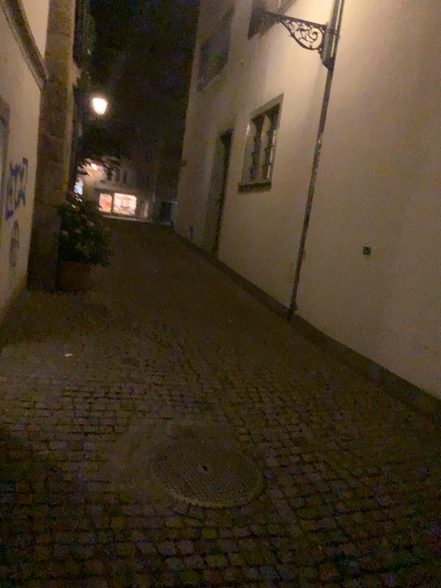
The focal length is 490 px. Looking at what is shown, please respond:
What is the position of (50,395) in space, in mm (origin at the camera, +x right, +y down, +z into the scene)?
(-1235, 785, 3559)

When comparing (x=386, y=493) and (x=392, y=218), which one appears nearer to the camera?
(x=386, y=493)

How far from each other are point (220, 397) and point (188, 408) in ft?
1.26

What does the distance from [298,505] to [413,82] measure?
12.3ft

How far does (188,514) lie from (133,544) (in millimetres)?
378

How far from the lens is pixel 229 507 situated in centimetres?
266

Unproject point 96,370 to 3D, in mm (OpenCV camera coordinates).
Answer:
(-1052, 702, 4160)

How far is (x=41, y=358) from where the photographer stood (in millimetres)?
4180

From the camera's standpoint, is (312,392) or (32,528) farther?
(312,392)

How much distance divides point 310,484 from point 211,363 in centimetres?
199

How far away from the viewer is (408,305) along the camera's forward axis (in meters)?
4.28

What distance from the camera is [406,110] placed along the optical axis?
4.50 metres

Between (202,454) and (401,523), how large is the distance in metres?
1.23

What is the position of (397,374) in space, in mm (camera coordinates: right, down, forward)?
(1618, 791, 4438)

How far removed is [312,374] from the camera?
4.73 meters

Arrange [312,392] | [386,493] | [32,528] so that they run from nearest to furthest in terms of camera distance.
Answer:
[32,528], [386,493], [312,392]

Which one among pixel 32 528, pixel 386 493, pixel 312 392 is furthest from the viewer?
pixel 312 392

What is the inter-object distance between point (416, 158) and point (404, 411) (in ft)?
7.23

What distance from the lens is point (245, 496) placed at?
110 inches

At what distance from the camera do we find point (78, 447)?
2.97 metres

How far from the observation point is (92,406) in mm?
3506

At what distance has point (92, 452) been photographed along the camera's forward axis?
295 centimetres

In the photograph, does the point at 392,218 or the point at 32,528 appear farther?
the point at 392,218
